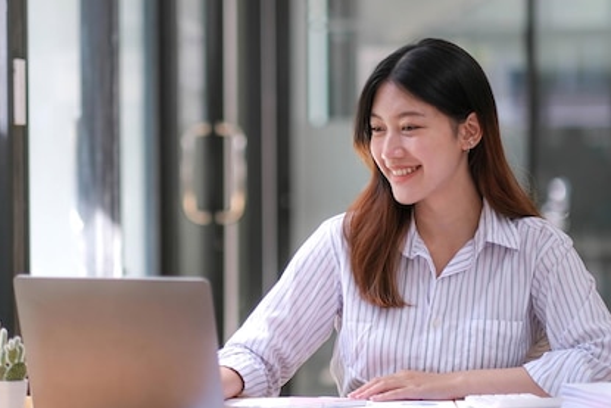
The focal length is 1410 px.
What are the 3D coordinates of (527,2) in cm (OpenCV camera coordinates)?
(99, -90, 632)

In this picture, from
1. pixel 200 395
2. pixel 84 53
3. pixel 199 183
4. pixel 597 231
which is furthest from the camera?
pixel 597 231

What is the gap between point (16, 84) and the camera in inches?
117

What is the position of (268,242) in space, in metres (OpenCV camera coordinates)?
(-0.16, 0.16, 6.06)

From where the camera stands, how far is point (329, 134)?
6277 mm

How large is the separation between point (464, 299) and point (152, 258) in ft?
7.12

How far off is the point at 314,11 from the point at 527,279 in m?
3.86

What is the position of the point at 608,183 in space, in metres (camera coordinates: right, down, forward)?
(1.34, -0.09, 6.30)

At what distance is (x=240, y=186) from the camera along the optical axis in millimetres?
5285

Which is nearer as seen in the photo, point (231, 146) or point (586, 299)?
point (586, 299)

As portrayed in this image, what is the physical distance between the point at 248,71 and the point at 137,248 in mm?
1615

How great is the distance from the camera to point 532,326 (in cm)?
265

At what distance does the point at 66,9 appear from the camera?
3651 mm

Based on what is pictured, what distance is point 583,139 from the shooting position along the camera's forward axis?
634 cm

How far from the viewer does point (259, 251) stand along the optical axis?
5.87 meters

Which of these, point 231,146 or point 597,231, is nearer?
point 231,146

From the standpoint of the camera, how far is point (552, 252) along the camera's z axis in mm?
2588

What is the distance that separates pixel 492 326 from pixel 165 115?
2.35 meters

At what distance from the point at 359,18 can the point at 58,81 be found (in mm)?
2902

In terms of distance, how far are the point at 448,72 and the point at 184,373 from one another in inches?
34.6

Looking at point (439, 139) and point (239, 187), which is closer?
point (439, 139)

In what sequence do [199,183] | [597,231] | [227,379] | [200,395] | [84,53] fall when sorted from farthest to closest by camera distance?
[597,231] > [199,183] > [84,53] > [227,379] > [200,395]

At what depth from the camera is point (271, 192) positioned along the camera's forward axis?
6.14 m
